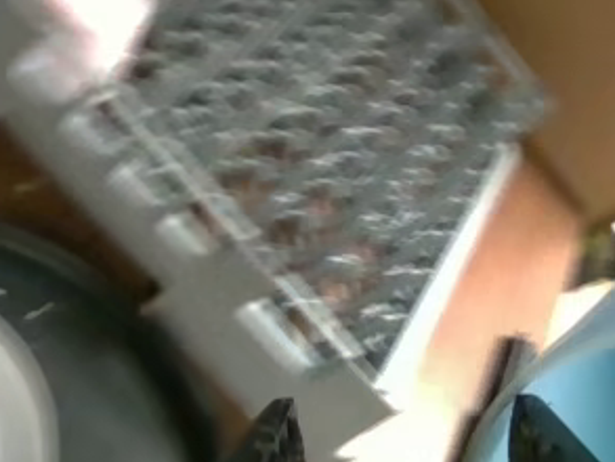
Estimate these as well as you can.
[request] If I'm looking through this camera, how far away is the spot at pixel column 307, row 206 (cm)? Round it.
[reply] 57
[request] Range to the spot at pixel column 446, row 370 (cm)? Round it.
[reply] 61
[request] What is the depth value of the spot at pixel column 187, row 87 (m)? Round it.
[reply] 0.55
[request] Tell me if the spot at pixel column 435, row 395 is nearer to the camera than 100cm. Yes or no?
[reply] yes
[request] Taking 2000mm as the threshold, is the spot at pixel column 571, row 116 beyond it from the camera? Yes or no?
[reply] no
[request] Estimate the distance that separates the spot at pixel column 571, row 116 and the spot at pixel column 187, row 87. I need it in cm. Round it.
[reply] 53
